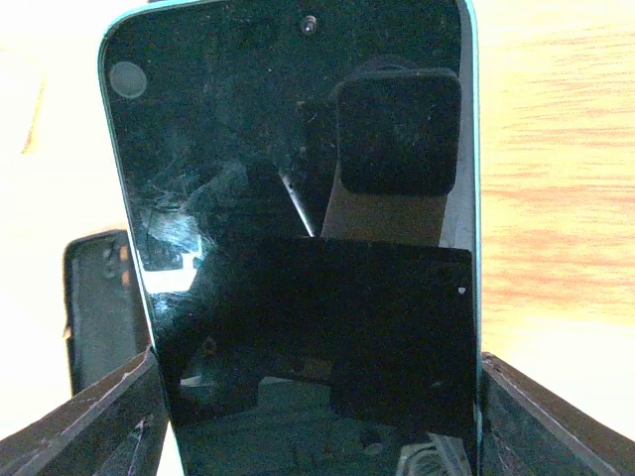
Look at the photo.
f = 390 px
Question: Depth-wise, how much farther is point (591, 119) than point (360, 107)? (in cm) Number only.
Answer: 7.3

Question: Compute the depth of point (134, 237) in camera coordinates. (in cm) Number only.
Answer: 8.1

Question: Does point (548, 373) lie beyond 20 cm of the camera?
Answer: nope

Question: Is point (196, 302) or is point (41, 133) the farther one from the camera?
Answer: point (41, 133)

